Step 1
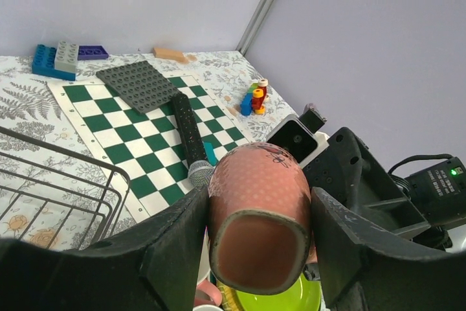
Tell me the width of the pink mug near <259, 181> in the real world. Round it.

2 inches

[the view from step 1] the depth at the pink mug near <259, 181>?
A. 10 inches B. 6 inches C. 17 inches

B

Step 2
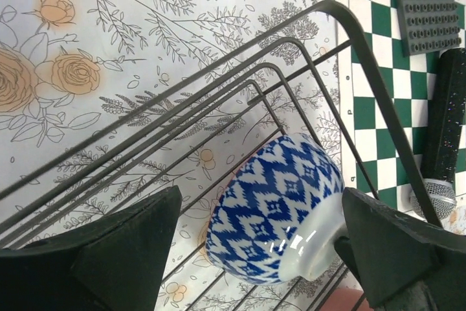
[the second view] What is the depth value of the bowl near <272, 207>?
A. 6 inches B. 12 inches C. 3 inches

A

